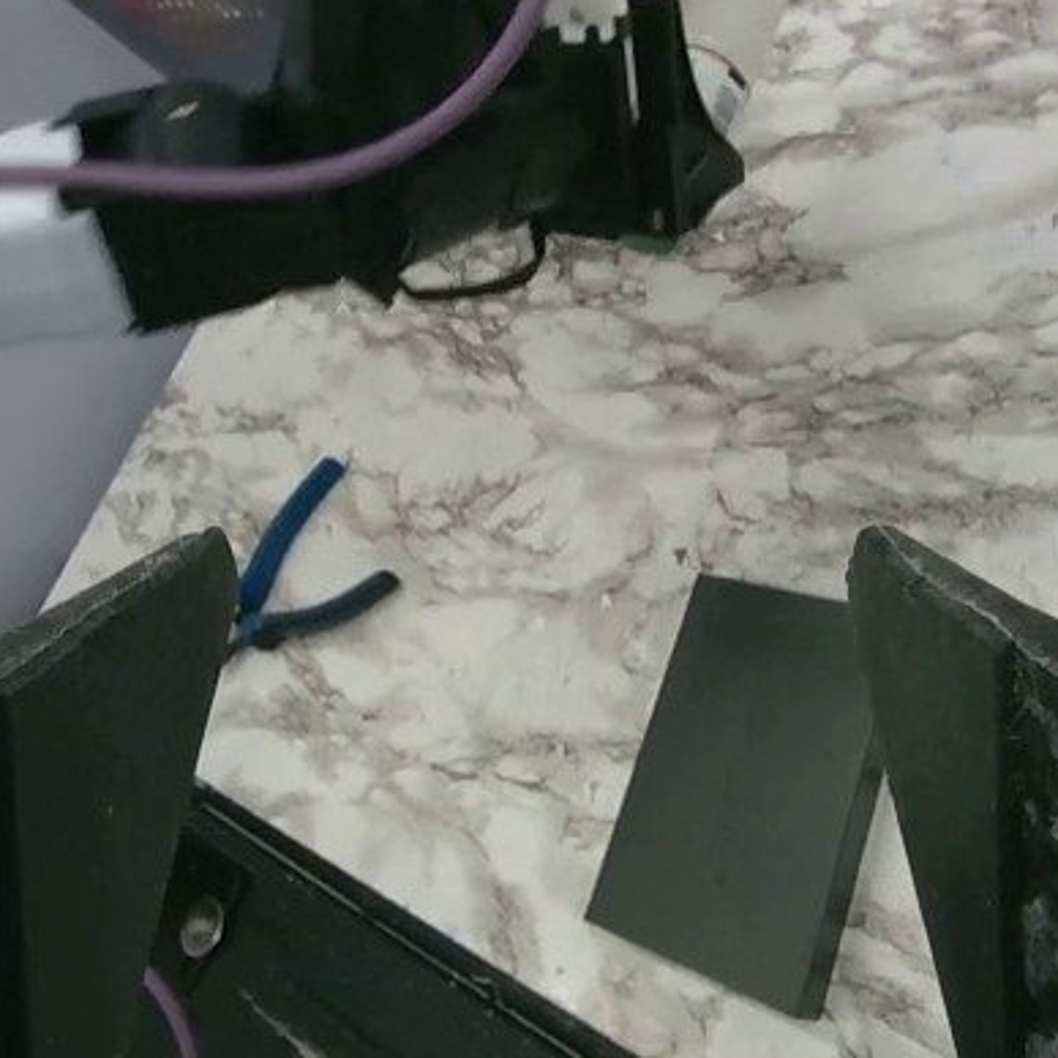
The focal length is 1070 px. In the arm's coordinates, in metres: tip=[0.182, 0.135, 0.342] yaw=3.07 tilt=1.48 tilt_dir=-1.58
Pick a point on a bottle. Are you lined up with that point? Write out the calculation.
Bottle: pixel (723, 28)
Spot straight below the gripper: (1032, 900)
Error right in the image ~ -0.024 m
Error up in the image ~ 0.347 m
Image right, in the arm's axes = (cos(yaw), sin(yaw)) = (cos(3.07), sin(3.07)) = (-0.997, 0.072)
Image up, in the arm's axes = (-sin(yaw), cos(yaw)) = (-0.072, -0.997)
Move = error right * image right + error up * image up = -0.024 * (-0.997, 0.072) + 0.347 * (-0.072, -0.997) = (-0.001, -0.348) m
New position = tip + move = (0.182, 0.135) + (-0.001, -0.348) = (0.181, -0.213) m
Distance to move = sqrt((-0.001)**2 + (-0.348)**2) = 0.348 m
Lined up (within 0.02 m)? 0.348 >= 0.02, so no
